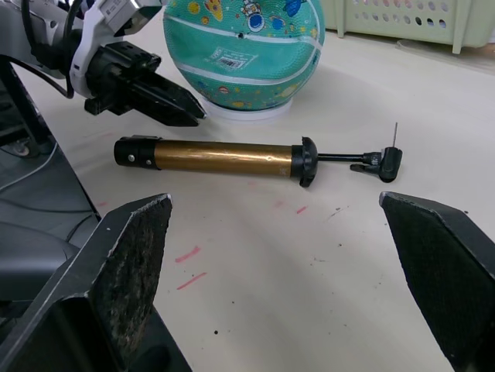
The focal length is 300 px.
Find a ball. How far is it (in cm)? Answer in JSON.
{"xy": [246, 53], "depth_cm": 30.1}
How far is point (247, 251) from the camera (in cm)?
22.7
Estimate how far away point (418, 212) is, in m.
0.08
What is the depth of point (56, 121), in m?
0.37
